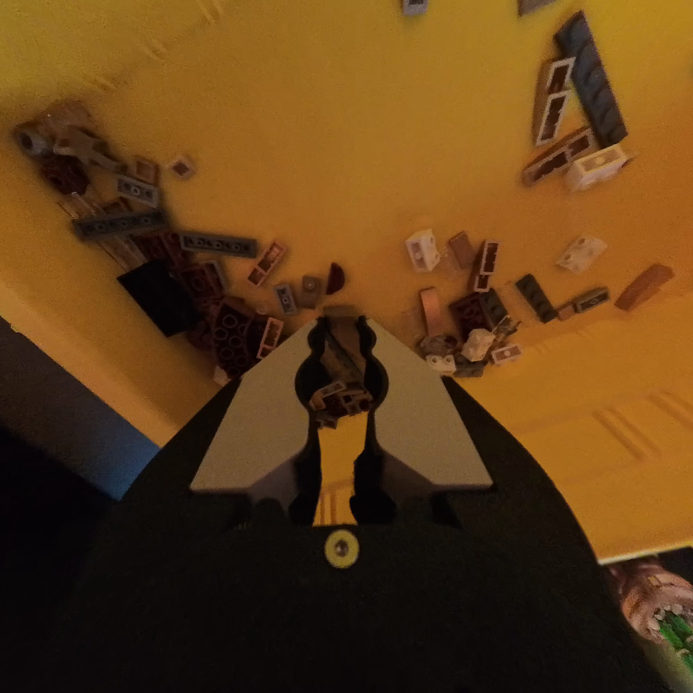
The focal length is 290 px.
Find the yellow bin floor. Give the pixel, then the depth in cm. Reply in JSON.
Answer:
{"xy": [337, 131], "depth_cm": 11.4}

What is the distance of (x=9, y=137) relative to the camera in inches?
4.07

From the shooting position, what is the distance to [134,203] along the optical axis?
0.124 m

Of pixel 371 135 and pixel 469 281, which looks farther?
pixel 469 281

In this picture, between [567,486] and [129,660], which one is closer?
[129,660]

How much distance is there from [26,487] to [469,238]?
32.3cm

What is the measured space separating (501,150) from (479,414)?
0.362ft

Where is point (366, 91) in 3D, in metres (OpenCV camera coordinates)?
(0.007, -0.095, 0.108)

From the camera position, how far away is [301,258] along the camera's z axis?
0.459 ft

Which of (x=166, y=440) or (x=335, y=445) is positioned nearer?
(x=166, y=440)

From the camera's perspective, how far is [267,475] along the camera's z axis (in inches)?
2.59

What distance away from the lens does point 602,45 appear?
104 millimetres

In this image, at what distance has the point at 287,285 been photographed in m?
0.142

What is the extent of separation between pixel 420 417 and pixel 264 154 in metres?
0.117

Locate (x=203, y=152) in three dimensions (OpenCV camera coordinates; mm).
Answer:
(-57, -77, 116)

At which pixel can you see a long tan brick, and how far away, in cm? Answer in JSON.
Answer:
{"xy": [343, 348], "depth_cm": 16.5}

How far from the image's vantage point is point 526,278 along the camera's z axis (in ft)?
0.486

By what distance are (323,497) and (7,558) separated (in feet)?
0.697

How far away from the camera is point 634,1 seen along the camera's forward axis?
0.324 ft
